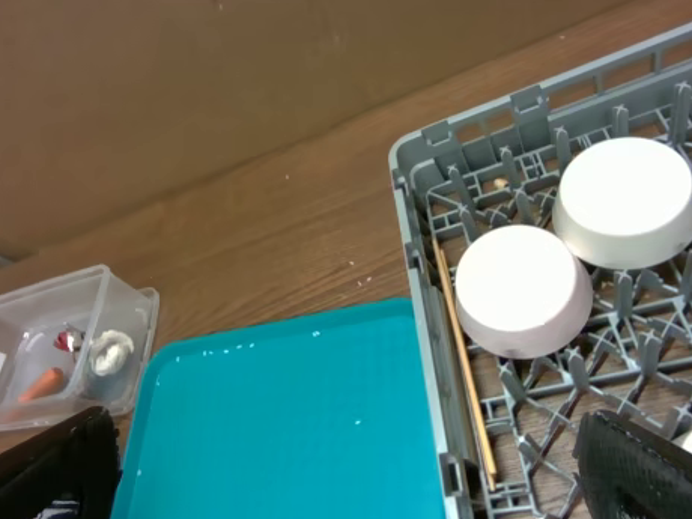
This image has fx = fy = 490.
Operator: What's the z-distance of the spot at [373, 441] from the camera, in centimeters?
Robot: 49
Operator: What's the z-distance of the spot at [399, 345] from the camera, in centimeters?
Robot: 52
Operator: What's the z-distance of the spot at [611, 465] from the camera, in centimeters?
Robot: 8
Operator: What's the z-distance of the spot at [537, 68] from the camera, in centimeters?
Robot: 62
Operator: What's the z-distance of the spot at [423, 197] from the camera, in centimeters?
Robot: 57
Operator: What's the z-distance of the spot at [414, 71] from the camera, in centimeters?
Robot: 67
